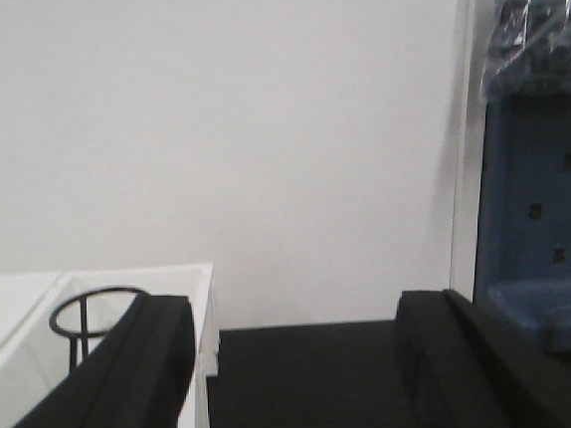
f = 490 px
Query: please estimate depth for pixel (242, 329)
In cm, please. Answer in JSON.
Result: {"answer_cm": 63.2}
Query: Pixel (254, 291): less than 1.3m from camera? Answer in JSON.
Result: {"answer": true}
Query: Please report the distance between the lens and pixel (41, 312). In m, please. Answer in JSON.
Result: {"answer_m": 0.449}
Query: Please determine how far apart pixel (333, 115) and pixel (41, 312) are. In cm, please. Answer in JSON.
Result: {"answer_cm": 35.8}
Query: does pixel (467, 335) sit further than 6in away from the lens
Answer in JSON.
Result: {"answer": false}
